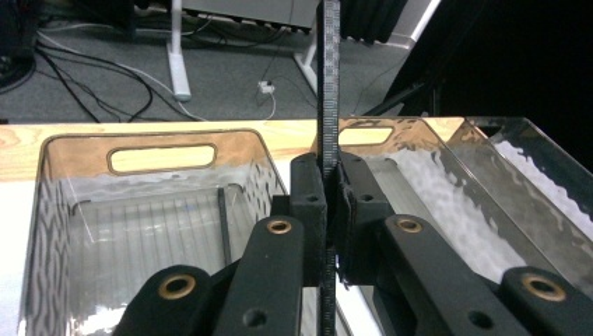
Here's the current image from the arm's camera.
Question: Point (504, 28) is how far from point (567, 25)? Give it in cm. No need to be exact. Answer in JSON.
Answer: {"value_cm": 21}

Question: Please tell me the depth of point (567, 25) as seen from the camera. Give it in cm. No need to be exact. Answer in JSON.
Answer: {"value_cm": 98}

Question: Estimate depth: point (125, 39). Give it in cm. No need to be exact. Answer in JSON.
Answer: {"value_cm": 153}

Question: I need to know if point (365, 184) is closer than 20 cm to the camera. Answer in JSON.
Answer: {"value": true}

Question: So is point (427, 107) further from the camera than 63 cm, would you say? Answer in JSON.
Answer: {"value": true}

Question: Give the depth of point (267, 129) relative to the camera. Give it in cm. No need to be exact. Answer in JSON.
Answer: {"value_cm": 43}

